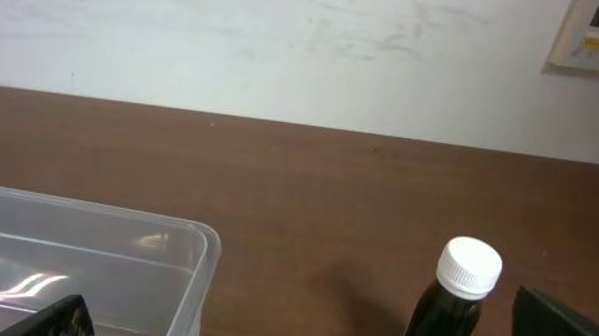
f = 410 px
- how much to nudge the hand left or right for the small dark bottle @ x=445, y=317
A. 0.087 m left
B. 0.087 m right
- B
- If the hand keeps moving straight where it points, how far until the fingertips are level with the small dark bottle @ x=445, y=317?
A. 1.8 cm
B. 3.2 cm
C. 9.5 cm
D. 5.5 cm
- C
